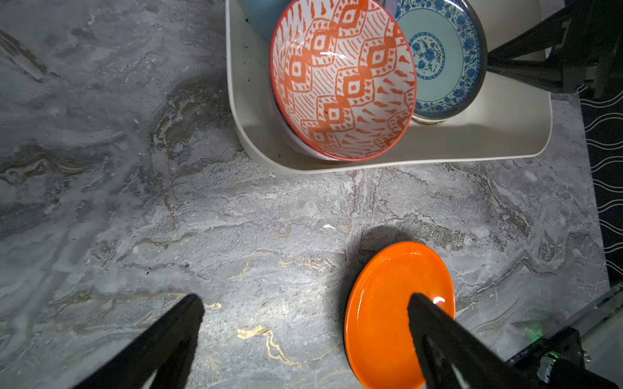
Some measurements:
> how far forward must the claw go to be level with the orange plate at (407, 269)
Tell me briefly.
Around 124 millimeters forward.
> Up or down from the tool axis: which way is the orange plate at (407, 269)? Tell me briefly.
You'd move down.
